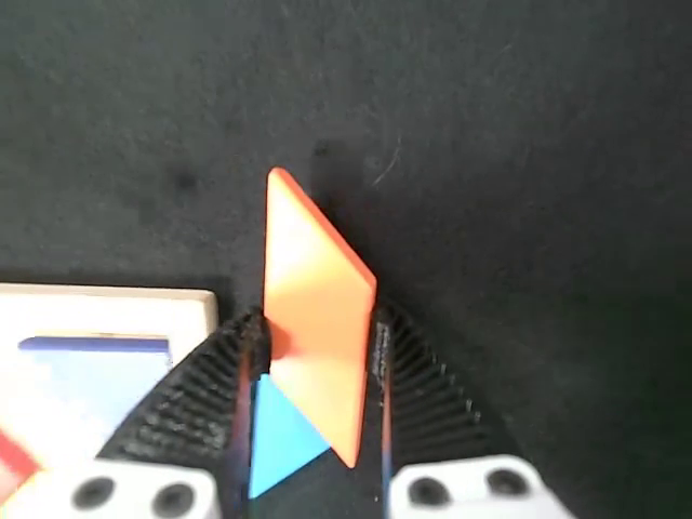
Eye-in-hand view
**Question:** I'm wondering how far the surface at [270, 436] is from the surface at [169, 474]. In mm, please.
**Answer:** 69mm

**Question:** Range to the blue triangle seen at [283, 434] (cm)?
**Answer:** 14.2cm

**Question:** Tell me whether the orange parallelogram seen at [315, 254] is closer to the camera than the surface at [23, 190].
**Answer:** yes

